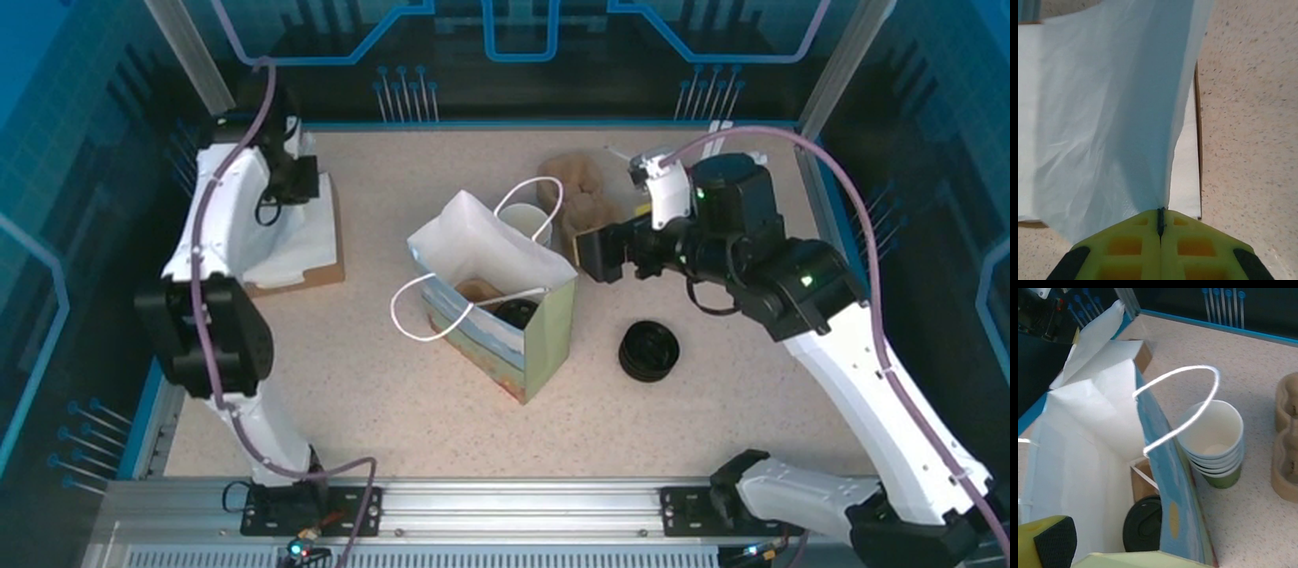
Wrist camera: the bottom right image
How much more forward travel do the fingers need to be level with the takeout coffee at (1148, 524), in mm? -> 156 millimetres.
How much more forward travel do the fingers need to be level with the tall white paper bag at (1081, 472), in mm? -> 190 millimetres.
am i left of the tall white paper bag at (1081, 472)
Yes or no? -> No.
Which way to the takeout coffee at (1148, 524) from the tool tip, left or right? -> Left.
